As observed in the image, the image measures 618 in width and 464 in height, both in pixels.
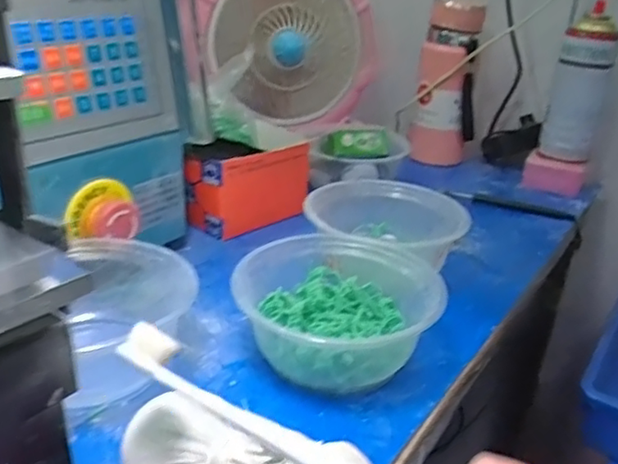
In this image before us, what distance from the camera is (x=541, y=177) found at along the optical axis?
2.466 ft

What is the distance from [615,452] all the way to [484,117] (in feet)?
1.55

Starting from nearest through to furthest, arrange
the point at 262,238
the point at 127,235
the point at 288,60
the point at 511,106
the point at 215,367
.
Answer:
the point at 215,367
the point at 127,235
the point at 262,238
the point at 288,60
the point at 511,106

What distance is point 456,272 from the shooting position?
54.1 centimetres

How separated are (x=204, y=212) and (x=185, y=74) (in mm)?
129

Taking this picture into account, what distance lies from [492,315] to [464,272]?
6.5 centimetres

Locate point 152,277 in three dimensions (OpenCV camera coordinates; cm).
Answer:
(-10.7, 3.1, 42.5)

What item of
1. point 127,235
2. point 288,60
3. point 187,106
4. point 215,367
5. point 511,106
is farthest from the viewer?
point 511,106

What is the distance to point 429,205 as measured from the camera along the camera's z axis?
0.53 metres

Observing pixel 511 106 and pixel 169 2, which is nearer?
pixel 169 2

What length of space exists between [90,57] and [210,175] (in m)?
0.15

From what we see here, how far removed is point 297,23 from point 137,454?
0.57 metres

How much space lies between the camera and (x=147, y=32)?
46.9cm

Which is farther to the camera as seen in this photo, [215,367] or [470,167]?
[470,167]

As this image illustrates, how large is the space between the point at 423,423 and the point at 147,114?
0.30 meters

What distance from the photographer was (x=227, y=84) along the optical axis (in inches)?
24.70

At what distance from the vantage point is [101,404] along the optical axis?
368mm

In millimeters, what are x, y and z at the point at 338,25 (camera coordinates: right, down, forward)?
(36, -251, 760)

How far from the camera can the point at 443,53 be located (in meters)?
0.76

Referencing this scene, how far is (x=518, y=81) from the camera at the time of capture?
81.6 cm

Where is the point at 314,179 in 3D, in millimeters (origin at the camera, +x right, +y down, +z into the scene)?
(6, -59, 705)

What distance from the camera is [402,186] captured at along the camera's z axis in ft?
1.75

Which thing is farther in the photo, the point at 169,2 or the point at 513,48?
the point at 513,48
